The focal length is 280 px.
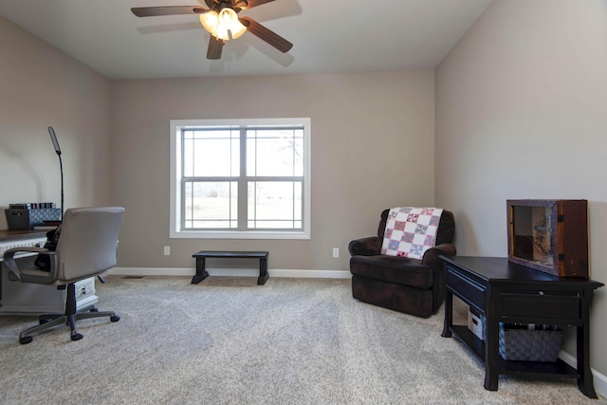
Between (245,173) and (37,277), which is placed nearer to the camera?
(37,277)

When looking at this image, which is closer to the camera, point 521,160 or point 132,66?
point 521,160

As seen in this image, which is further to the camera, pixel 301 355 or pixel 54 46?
pixel 54 46

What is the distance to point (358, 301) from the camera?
2.84m

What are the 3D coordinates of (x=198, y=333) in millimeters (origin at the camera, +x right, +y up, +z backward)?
(-825, -1030, -2180)

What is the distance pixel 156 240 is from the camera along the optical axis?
3838 millimetres

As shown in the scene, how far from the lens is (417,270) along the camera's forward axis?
2.39 meters

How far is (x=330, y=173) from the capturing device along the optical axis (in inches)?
146

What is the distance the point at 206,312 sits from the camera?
2.58 m

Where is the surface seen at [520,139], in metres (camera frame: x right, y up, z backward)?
(1.59, 0.46, -2.03)

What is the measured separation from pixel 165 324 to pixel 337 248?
2.16 meters

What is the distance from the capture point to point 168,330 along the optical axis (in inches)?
87.7

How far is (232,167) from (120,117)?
1.69 metres

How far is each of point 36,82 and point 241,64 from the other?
2.12 metres

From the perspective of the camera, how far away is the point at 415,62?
3.37 meters

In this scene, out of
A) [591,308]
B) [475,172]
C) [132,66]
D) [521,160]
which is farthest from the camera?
[132,66]

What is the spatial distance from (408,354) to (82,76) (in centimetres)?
457

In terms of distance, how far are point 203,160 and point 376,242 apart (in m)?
2.61

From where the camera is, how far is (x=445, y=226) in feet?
9.45

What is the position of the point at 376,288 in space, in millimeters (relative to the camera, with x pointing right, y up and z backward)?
(697, -829, -2662)

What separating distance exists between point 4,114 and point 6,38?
27.8 inches

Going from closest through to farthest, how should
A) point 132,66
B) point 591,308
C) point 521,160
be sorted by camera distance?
point 591,308 < point 521,160 < point 132,66

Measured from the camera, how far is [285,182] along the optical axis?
3873mm
